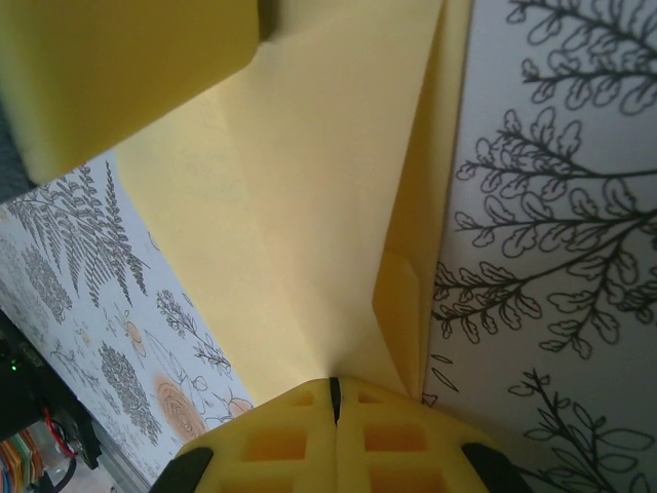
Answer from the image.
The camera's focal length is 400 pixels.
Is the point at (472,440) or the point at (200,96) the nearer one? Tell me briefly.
The point at (472,440), by the look of it.
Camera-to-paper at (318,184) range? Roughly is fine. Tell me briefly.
7 cm from the camera.
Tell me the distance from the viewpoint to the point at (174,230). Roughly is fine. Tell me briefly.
Close to 12 cm.
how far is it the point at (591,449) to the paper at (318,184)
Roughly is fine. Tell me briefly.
Around 6 cm.
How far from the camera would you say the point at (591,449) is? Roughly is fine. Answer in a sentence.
The camera is 6 cm from the point at (591,449).
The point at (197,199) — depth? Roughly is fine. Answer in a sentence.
That's 10 cm.
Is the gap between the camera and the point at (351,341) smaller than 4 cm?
no
